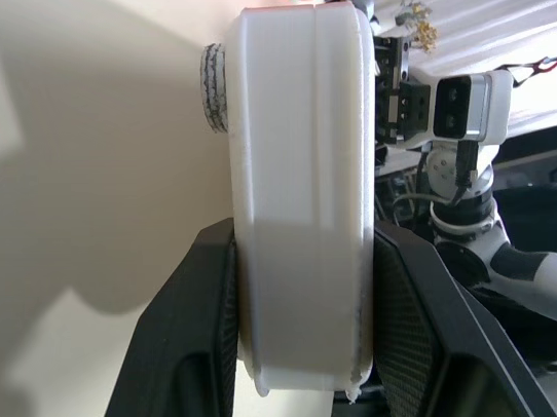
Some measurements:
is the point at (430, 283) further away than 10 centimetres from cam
no
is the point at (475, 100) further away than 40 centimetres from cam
no
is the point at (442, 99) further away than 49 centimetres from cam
no
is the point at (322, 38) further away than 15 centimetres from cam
no
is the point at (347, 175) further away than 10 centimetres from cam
no
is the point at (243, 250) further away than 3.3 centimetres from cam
yes
